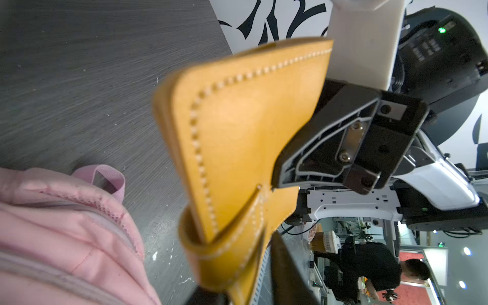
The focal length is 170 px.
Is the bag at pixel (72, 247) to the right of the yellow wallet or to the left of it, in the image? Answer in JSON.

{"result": "left"}

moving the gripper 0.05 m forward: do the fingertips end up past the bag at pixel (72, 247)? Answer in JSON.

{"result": true}

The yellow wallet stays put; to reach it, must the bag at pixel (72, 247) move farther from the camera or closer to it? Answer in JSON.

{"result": "closer"}

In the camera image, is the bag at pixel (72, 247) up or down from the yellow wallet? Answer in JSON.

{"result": "down"}

